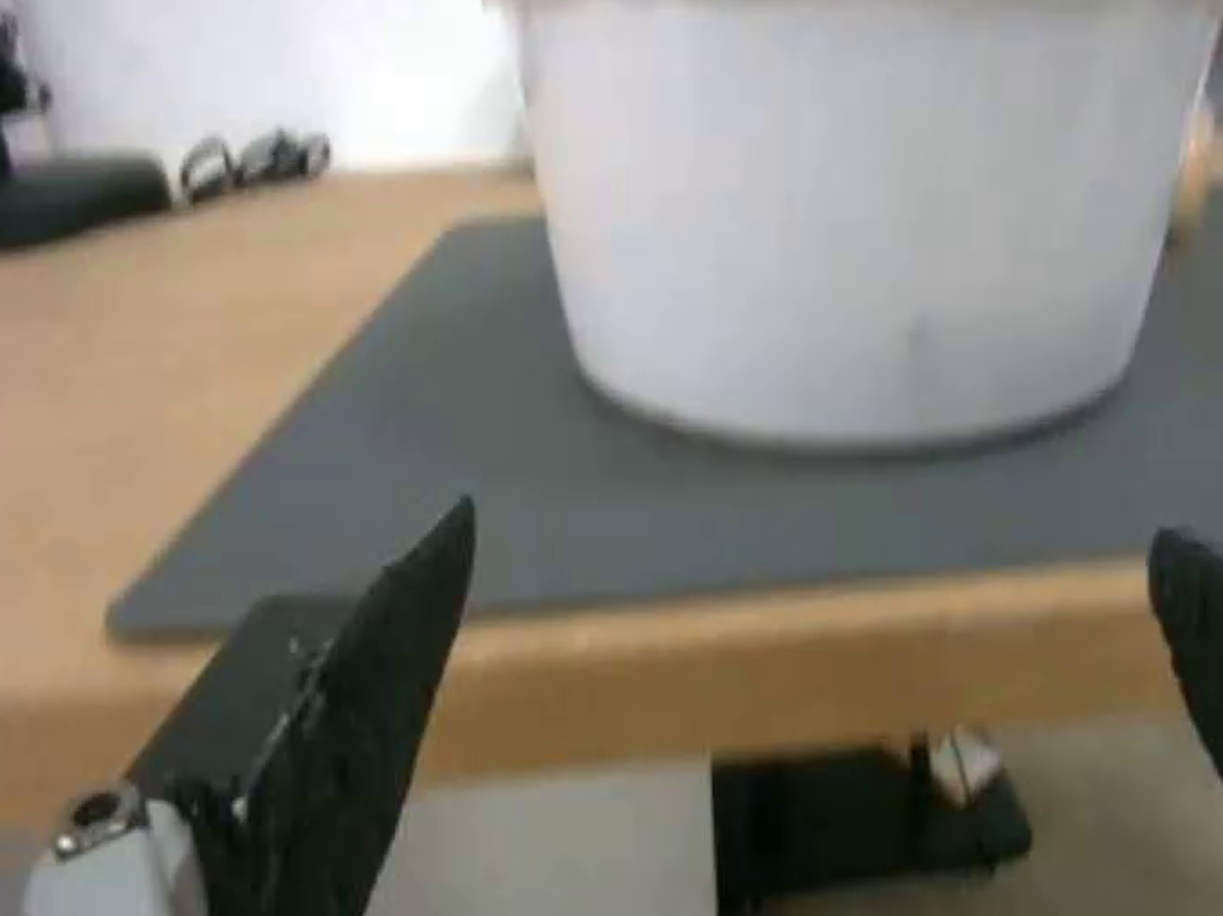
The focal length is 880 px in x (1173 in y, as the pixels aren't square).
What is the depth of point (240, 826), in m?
0.075
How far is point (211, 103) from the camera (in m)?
0.736
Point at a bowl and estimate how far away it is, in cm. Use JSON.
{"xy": [850, 174], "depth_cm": 20.0}
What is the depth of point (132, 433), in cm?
28.4
